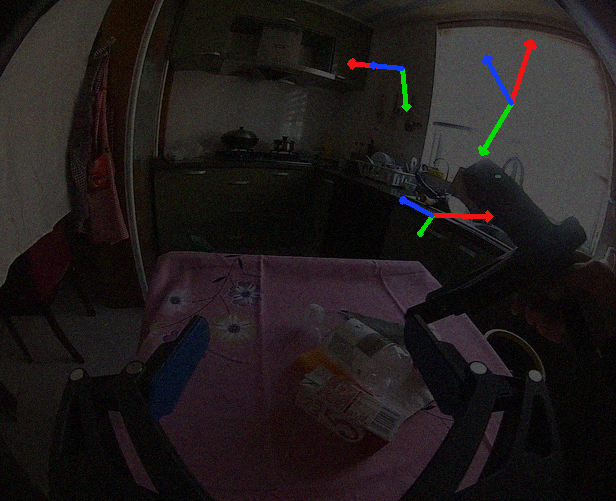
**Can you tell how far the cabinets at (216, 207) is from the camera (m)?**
Maybe 1.67 meters.

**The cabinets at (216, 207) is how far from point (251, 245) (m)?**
About 0.44 meters, straight-line.

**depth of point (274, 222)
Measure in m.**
About 1.93 meters.

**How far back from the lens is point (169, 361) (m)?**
The depth is 0.07 meters.

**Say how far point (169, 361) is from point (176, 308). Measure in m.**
About 0.32 meters.

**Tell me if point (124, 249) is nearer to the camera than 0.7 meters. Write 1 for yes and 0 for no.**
0

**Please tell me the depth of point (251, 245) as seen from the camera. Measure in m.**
I'd say 1.93 meters.

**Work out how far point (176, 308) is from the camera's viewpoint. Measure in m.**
0.34 meters.

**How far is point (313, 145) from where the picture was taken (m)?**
Looks like 2.28 meters.

